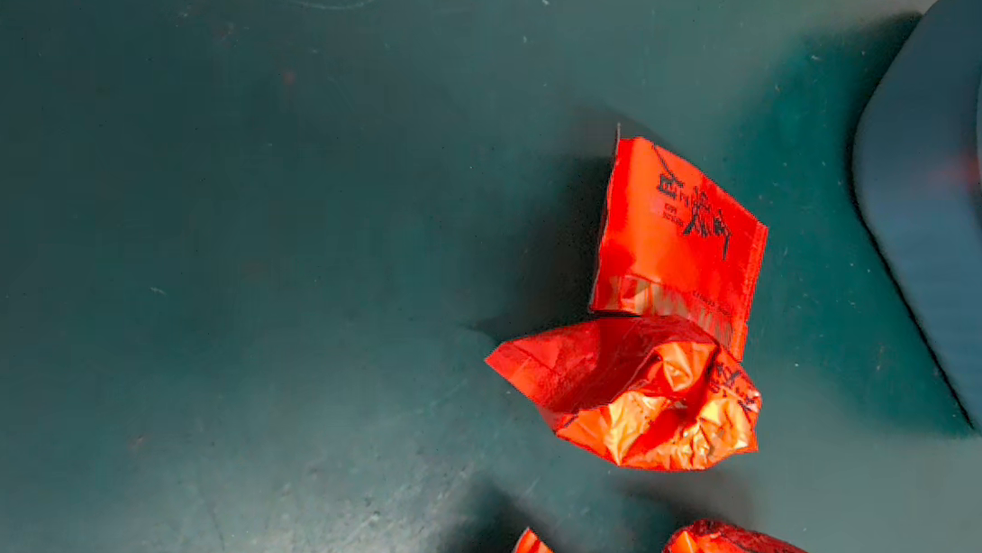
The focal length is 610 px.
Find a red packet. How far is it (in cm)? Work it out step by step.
Pixel: (638, 388)
Edges: (522, 393), (759, 393)
Apparent size = 759 - 522 = 237 px
Real size ≈ 7.0 cm
Depth = focal length · real size / apparent size = 610 · 7.0 / 237 = 18.0 cm
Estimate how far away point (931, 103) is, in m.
0.24
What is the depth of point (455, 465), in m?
0.19
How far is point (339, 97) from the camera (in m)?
0.17
